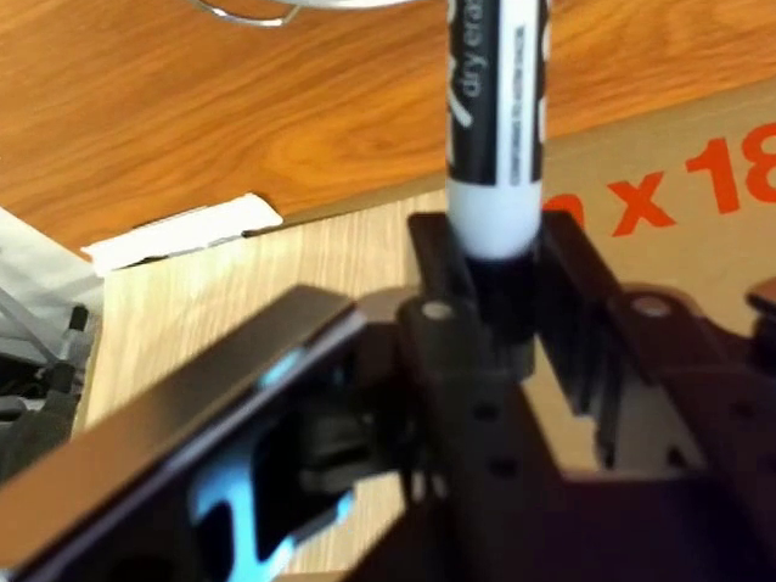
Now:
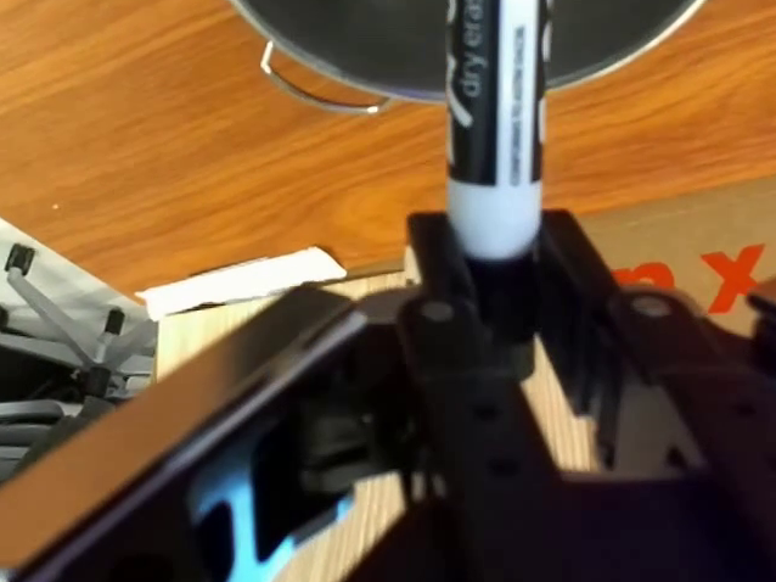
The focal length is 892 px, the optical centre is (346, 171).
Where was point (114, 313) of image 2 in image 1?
[78, 310]
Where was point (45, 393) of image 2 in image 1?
[9, 391]
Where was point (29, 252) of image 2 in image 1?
out of view
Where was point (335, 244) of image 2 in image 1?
[270, 189]
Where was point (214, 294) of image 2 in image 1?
[156, 247]
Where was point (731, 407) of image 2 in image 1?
on the gripper
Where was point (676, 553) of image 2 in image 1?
on the gripper
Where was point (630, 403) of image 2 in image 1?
on the gripper
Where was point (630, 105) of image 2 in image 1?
hidden
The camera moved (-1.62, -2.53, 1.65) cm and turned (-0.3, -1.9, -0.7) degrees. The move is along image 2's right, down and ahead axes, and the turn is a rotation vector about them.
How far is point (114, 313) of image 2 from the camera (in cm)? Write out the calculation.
Match in image 1: (78, 310)
Lens distortion: small
Without the rotation = (78, 310) rotated by (0.3, 1.9, 0.7) degrees = (109, 301)
Parallax in y = 301 - 313 = -12 px
Pixels from centre = 301 - 171 = 130 px
Depth = (focal length × move down - pixels from centre × move ahead) / parallax = (892 × (-2.53) - 130 × 1.65) / (-12) = (-2256.76 - 214.5) / (-12) = -2471.26 / (-12) = 205.9 cm
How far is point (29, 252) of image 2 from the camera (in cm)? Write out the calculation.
Match in image 1: out of view, so can't triangulate
Depth ≈ 188.7 cm
